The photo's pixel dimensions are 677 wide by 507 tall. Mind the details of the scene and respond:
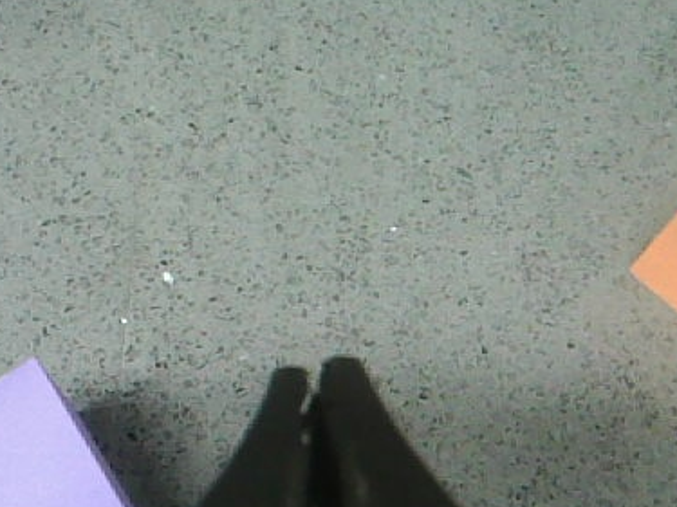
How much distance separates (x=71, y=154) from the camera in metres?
0.330

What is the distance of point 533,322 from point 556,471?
0.051 m

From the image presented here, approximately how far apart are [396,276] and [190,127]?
0.322ft

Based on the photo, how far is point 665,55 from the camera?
370 millimetres

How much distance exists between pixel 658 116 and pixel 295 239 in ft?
0.509

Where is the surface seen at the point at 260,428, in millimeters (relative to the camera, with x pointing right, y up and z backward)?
(-8, -17, -90)

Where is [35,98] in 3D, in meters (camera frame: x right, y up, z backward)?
(-0.117, 0.060, -0.339)

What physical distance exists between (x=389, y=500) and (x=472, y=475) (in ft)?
0.746

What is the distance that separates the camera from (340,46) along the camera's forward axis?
1.179ft

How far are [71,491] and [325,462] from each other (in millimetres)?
152

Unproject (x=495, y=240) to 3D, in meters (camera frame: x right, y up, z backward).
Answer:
(0.058, 0.005, -0.329)

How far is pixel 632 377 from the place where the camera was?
31.2 cm

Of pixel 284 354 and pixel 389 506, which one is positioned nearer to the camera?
pixel 389 506

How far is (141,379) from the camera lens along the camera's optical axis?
0.299 m

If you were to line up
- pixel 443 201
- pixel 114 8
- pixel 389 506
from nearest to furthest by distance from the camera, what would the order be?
pixel 389 506 → pixel 443 201 → pixel 114 8

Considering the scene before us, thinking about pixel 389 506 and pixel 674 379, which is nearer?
pixel 389 506

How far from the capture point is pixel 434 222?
330mm

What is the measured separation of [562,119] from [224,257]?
0.145 metres

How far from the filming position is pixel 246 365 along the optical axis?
0.304 metres

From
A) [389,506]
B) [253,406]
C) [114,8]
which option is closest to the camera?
[389,506]

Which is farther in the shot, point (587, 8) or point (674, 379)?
point (587, 8)

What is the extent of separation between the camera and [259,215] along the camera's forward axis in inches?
12.83

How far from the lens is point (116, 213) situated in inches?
12.68
